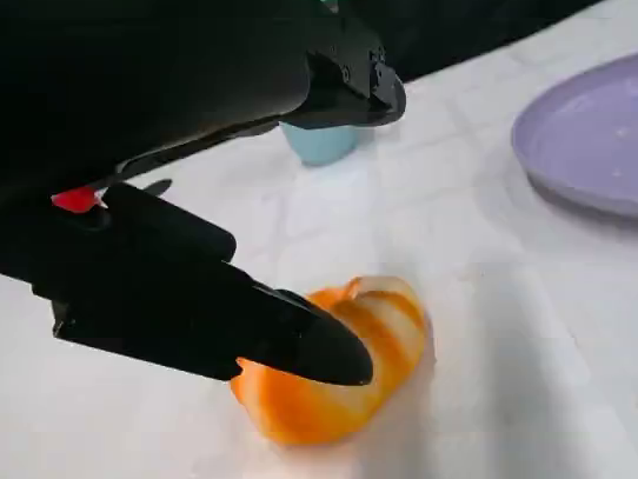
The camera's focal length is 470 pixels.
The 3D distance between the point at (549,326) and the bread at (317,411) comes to 123 millimeters.
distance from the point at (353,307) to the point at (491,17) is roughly 634 millimeters
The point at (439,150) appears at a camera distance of 424 millimeters.
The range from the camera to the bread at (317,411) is 213 millimeters.
